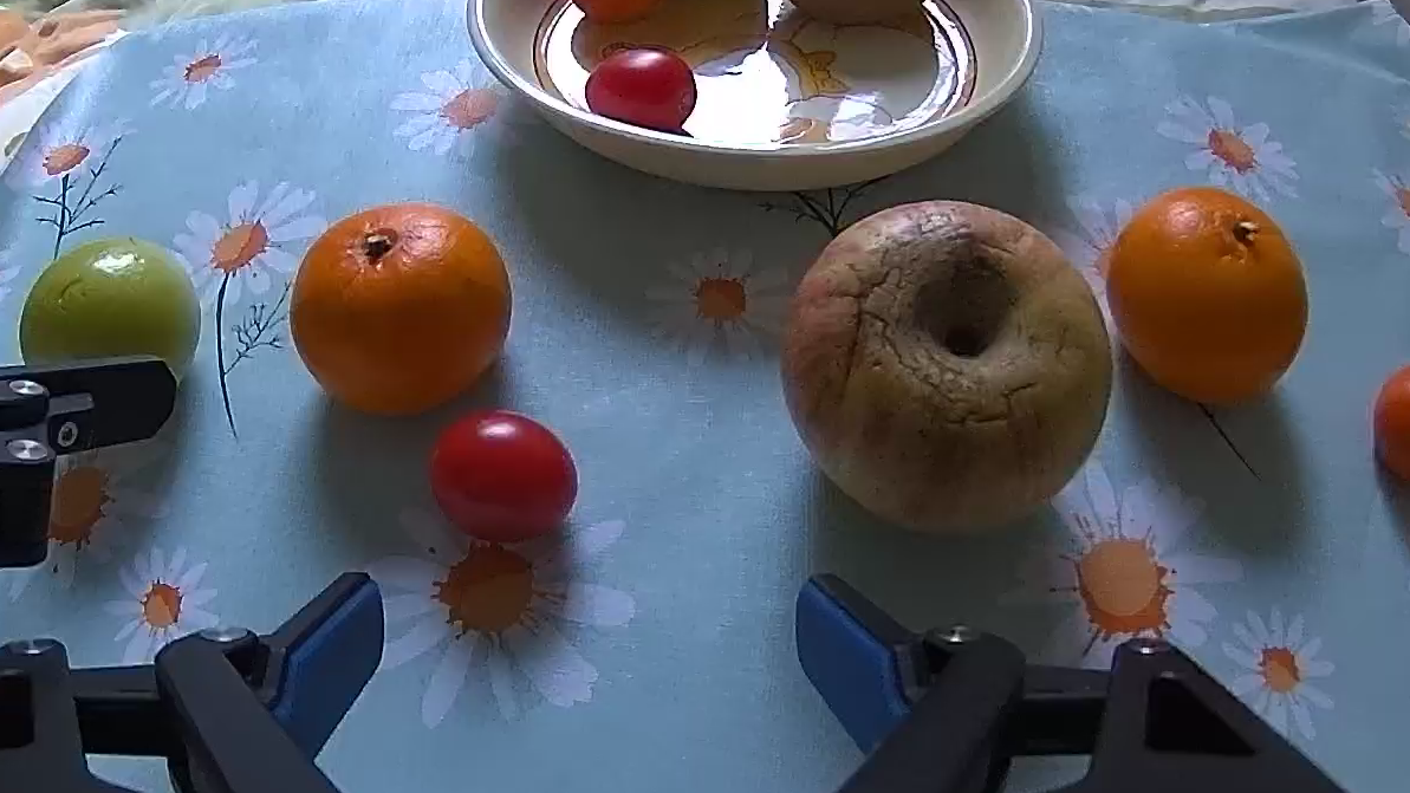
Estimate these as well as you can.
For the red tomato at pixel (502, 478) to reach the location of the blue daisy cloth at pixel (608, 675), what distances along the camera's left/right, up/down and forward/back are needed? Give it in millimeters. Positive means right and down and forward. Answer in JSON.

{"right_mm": 23, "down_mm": 44, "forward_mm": -4}

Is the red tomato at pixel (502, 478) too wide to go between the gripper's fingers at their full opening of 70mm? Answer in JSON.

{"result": false}

